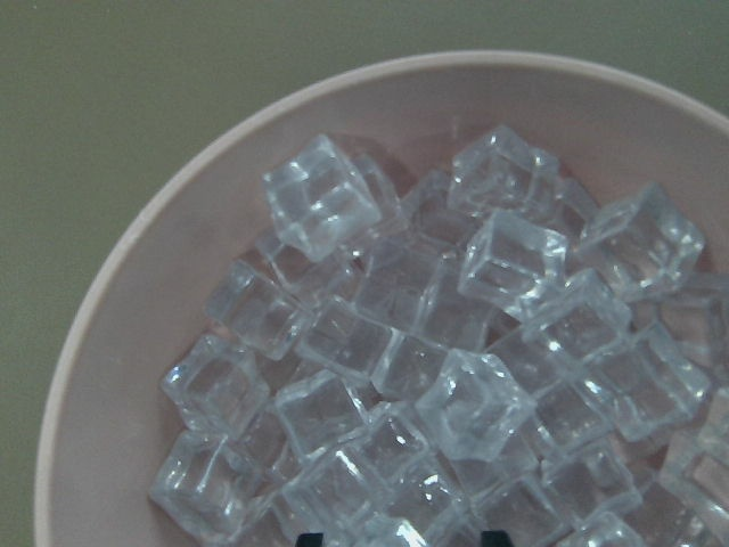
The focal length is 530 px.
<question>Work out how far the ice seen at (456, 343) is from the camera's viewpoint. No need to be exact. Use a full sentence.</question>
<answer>The ice seen at (456, 343) is at a depth of 16 cm.</answer>
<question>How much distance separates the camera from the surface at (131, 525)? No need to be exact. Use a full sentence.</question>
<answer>The surface at (131, 525) has a depth from the camera of 14 cm.</answer>
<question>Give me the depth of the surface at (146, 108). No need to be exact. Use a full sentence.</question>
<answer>The distance between the camera and the surface at (146, 108) comes out to 23 cm.</answer>
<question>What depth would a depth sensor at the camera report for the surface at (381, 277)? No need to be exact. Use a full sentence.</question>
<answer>The distance between the camera and the surface at (381, 277) comes out to 16 cm.</answer>
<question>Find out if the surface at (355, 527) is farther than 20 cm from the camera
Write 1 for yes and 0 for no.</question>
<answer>0</answer>
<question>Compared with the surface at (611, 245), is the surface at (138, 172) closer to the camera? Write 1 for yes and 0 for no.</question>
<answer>0</answer>
